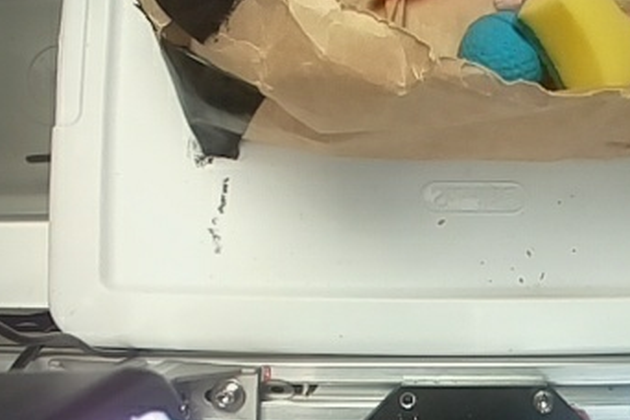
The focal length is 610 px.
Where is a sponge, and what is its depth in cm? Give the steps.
Position in the image: (595, 45)
Endpoints: (550, 58), (621, 11)
Size in pixels = √((621 − 550)² + (58 − 11)²) = 85 px
True size ≈ 3.5 cm
Depth = focal length × true size / size in pixels = 610 × 3.5 / 85 = 25.1 cm
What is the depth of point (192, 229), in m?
0.28
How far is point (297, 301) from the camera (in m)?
0.28
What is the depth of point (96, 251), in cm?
28.2
